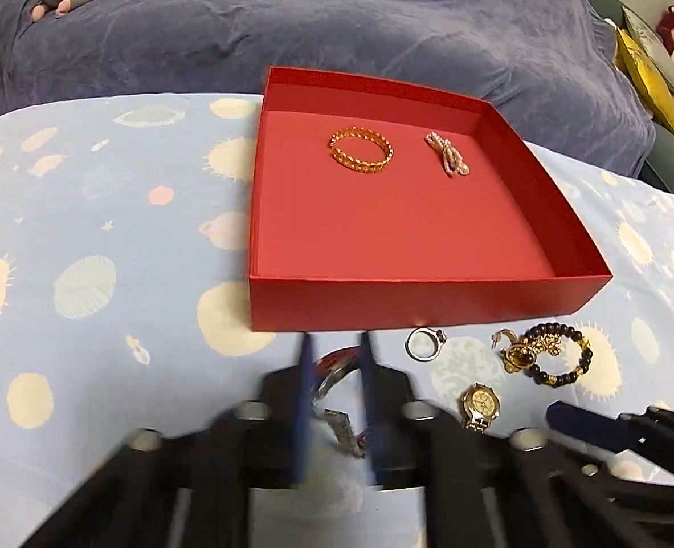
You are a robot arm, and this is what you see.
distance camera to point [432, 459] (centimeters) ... 6.4
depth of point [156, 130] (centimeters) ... 27.6
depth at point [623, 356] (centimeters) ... 21.8
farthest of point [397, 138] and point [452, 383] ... point [397, 138]
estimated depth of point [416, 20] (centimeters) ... 70.3
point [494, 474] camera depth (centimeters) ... 6.4
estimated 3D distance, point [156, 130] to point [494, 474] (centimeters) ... 34.1
